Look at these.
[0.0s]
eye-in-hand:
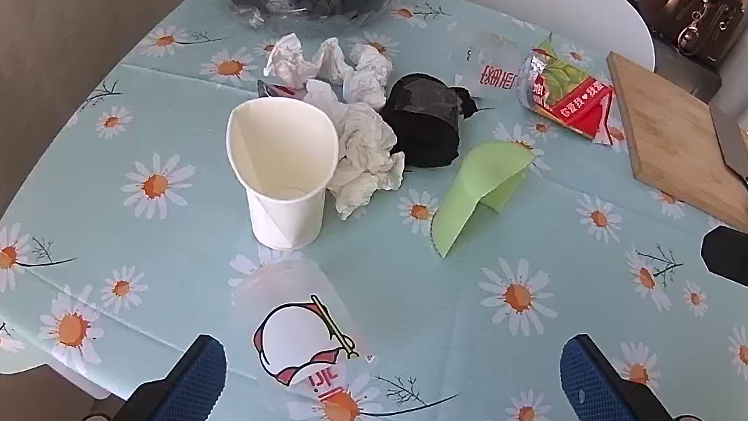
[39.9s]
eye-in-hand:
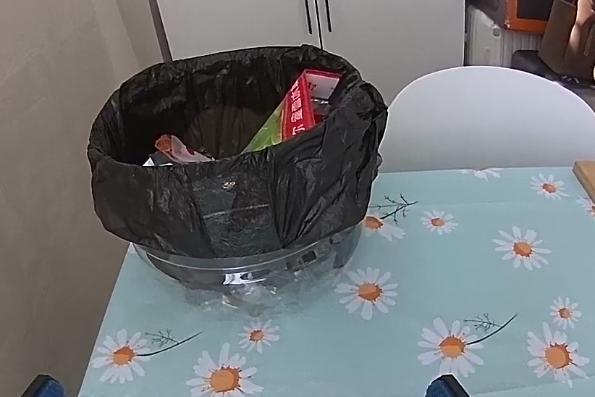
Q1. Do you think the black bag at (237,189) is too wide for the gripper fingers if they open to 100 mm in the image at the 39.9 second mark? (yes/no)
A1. yes

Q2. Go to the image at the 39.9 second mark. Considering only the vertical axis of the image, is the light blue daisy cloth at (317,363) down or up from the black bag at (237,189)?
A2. down

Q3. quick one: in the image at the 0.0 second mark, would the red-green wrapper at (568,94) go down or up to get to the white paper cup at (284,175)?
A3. down

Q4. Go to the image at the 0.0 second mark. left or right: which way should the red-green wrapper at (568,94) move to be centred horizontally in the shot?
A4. left

